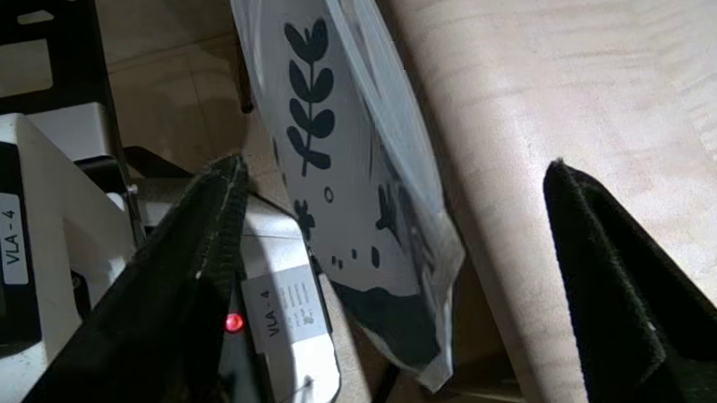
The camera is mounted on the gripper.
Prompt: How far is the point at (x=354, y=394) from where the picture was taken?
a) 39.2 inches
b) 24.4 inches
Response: a)

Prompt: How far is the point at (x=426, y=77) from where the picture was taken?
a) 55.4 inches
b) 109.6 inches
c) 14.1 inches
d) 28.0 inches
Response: c)

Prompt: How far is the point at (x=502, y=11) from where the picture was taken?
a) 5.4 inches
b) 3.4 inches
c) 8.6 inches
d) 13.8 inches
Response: d)

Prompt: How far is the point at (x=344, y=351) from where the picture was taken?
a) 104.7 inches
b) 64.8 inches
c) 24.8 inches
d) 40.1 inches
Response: d)

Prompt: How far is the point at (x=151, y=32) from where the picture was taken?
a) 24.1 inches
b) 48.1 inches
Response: b)

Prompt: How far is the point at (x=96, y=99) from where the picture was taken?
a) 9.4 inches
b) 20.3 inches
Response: b)

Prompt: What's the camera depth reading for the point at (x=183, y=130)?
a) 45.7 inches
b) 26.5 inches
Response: a)

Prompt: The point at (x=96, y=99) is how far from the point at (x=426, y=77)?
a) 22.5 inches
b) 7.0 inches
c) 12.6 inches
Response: c)

